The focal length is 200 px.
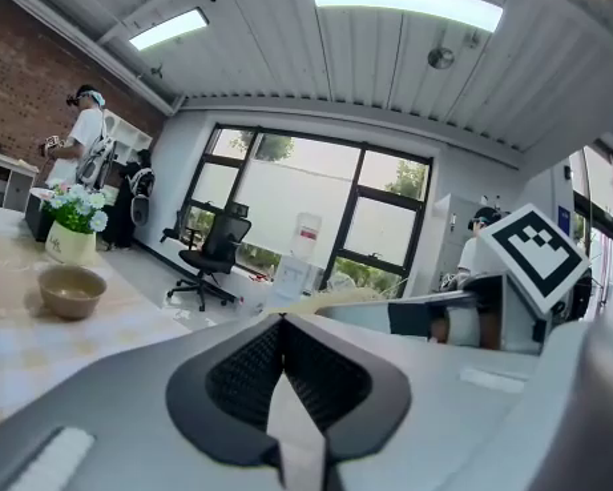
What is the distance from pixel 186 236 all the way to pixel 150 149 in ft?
6.25

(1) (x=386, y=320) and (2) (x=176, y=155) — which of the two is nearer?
(1) (x=386, y=320)

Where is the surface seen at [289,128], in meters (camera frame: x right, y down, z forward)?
(-0.234, -1.763, 2.700)

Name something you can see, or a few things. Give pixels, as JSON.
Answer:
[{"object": "person", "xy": [87, 147]}, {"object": "tan bowl", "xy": [72, 292]}]

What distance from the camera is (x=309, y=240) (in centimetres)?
212.4

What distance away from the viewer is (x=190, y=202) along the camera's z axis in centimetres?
300.5

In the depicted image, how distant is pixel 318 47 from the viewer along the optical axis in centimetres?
145.4

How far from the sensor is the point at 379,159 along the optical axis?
2532 mm

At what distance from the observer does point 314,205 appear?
2.68 meters

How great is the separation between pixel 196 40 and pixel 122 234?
2.86 meters

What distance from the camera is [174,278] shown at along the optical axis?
233.9 cm

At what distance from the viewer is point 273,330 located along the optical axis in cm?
9.7

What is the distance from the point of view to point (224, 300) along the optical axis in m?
2.28

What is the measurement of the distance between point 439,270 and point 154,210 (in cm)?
398.7

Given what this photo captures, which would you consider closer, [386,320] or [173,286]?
[386,320]

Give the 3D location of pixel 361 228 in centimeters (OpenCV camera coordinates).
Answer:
(70.5, -21.5, 256.2)

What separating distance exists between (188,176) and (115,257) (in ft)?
5.70

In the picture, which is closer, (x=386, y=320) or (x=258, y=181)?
(x=386, y=320)
